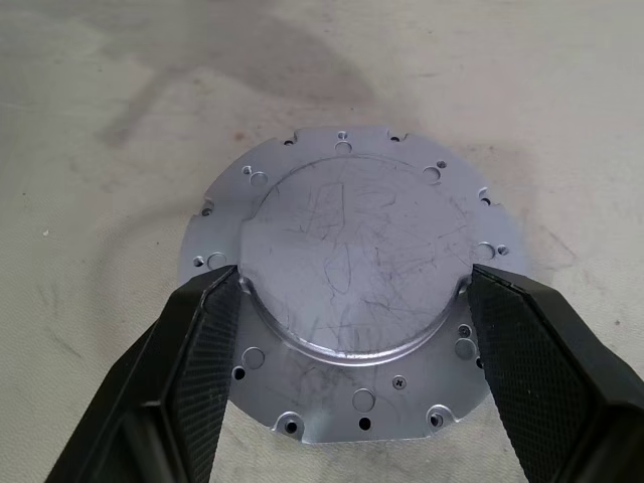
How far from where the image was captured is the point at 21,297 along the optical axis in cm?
12.7

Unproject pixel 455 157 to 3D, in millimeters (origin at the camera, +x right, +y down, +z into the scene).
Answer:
(42, -26, 122)

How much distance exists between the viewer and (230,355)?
9.1cm

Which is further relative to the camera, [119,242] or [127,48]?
[127,48]

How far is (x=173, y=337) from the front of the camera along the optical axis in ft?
0.220

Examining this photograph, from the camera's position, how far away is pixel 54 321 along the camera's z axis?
0.406 feet

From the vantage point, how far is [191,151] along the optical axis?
0.497 ft

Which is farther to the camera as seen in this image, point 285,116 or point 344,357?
point 285,116

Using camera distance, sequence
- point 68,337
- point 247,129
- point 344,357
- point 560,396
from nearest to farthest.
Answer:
point 560,396
point 344,357
point 68,337
point 247,129

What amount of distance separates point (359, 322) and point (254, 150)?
62 mm

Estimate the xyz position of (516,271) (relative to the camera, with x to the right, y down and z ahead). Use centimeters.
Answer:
(5.3, 0.8, 10.6)

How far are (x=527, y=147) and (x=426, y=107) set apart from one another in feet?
0.139

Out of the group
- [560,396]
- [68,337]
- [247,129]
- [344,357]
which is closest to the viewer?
[560,396]

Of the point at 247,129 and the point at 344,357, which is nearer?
the point at 344,357

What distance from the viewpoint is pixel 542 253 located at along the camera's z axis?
134 mm

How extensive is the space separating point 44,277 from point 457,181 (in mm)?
135

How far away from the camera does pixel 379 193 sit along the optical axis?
0.356 ft

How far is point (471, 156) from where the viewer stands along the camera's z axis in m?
0.151

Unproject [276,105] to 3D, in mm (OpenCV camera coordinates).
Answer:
(-17, -56, 164)

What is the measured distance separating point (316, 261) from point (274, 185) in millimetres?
27

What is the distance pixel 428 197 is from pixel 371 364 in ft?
0.153

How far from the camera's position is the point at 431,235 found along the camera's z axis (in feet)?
0.338

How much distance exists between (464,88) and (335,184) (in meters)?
0.093
